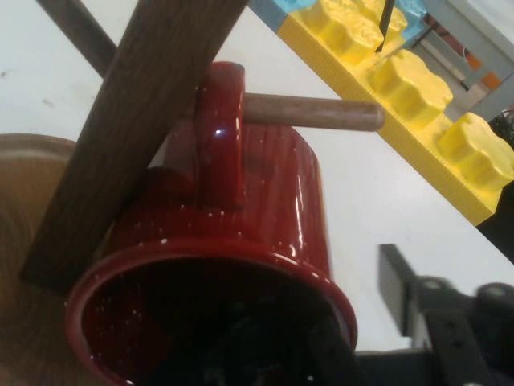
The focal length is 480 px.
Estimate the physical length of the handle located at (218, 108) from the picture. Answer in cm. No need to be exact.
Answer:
Approx. 5 cm
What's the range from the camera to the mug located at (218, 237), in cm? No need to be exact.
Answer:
Approx. 14 cm
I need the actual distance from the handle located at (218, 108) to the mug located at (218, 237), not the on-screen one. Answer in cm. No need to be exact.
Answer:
Approx. 4 cm
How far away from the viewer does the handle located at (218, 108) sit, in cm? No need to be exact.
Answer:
Approx. 14 cm
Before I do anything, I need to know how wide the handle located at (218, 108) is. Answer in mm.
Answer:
Approx. 14 mm
